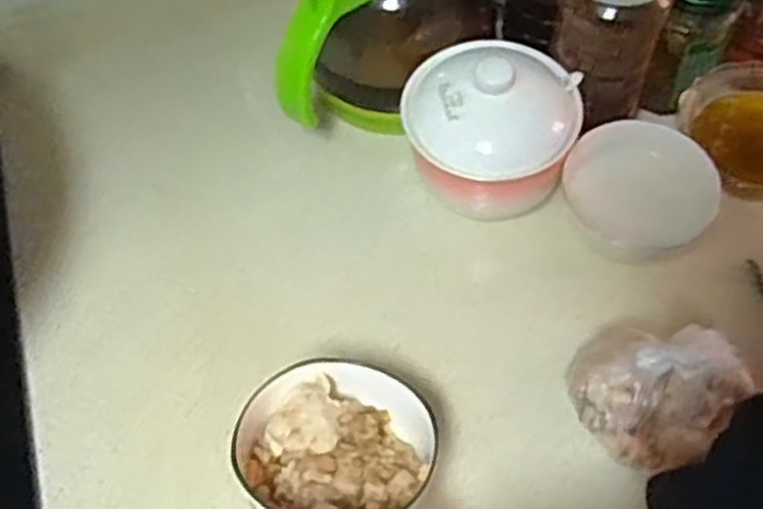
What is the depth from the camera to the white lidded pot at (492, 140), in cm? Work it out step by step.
Opposite edges: (399, 119), (583, 119)
True size parallel to the image plane ≈ 13.7 cm
Apparent size = 583 − 399 = 184 px
Focal length ≈ 810 px
Depth = focal length × true size / apparent size = 810 × 13.7 / 184 = 60.3 cm
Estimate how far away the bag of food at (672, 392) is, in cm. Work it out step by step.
Opposite edges: (566, 387), (755, 387)
True size parallel to the image plane ≈ 11.8 cm
Apparent size = 755 − 566 = 189 px
Depth = focal length × true size / apparent size = 810 × 11.8 / 189 = 50.6 cm
